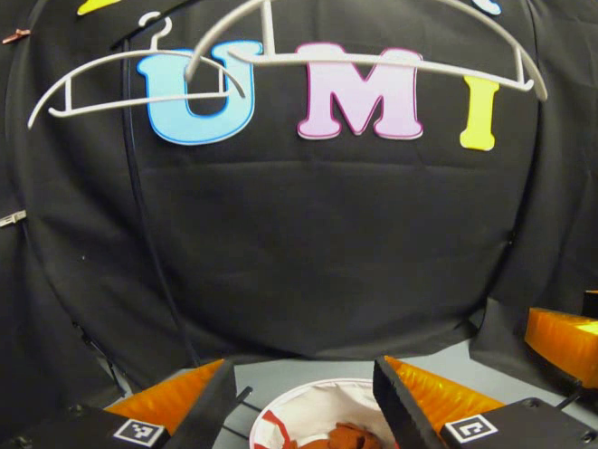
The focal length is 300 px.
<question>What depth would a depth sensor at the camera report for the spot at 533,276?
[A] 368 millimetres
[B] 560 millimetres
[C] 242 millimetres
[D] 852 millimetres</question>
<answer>[D]</answer>
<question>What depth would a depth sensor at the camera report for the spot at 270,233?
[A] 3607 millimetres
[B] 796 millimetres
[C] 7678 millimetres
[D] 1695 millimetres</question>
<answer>[B]</answer>
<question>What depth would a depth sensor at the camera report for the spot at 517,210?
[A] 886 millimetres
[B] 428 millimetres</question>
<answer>[A]</answer>
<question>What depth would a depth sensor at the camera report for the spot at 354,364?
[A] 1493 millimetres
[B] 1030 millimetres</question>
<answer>[B]</answer>
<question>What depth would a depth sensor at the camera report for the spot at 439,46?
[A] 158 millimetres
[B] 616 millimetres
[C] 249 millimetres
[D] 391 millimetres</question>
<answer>[B]</answer>
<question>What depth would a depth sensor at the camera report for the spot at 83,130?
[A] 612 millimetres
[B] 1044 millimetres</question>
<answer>[A]</answer>
